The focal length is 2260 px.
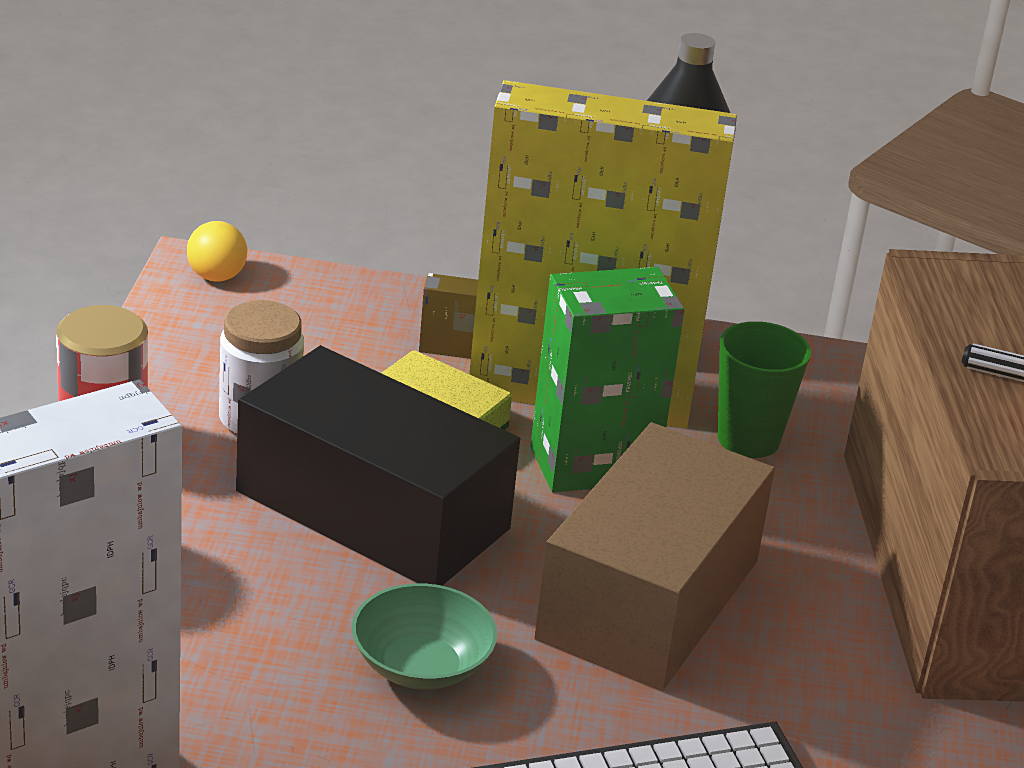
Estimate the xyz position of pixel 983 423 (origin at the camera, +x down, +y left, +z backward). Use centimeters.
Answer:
(2.9, -34.9, -167.2)

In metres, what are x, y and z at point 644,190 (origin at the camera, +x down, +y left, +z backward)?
(-0.161, -0.110, -1.875)

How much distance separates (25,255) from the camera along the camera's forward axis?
3.733 m

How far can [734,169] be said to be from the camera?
13.800 feet

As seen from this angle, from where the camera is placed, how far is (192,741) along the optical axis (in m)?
1.616

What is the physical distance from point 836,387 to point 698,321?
8.08 inches

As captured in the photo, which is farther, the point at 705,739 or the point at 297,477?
the point at 297,477

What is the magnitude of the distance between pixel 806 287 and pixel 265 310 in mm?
2093

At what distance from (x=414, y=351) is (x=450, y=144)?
2.229 m

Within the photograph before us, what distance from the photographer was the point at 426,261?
3.832 metres

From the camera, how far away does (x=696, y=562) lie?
5.521 ft

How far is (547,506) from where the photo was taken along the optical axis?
1.886 meters

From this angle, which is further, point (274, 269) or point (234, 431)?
point (274, 269)

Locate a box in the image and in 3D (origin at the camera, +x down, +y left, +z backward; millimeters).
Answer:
(602, 370), at (-11, -74, -1843)

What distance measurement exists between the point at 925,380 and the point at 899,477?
10.0cm

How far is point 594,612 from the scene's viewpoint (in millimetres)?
1699

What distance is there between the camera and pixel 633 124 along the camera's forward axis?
1848 millimetres

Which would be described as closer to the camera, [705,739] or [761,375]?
[705,739]
